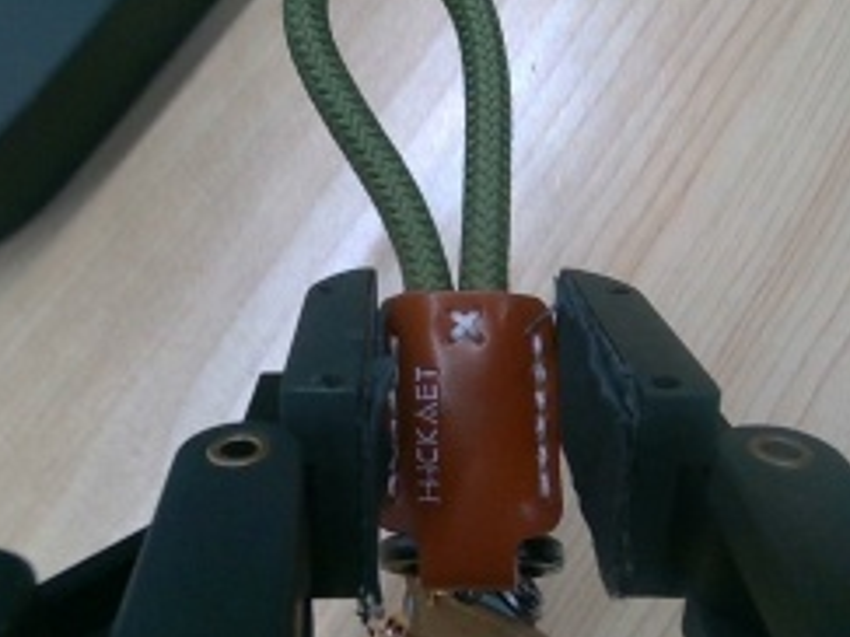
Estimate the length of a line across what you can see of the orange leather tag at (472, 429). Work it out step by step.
True size ≈ 3.5 cm
Edge pixels: (472, 292), (472, 586)
Size in the image = 586 - 292 = 294 px
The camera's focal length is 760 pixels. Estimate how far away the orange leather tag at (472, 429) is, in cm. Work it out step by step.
Distance = focal length * true size / size in the image = 760 * 3.5 / 294 = 9.0 cm
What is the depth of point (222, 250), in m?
0.188
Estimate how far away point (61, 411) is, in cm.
18.1
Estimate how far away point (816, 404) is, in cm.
17.6
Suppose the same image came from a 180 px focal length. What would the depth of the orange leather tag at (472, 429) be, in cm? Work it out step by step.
Distance = focal length * true size / size in the image = 180 * 3.5 / 294 = 2.1 cm
